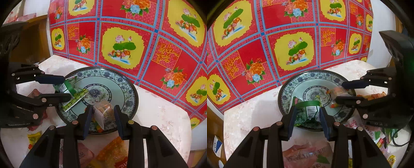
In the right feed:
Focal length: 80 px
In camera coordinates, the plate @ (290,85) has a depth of 8 in.
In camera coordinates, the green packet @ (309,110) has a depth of 4 in.
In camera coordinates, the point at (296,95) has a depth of 7 in.
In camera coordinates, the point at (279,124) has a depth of 3 in.
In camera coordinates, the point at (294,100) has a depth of 5 in.
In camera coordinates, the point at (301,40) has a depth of 7 in.
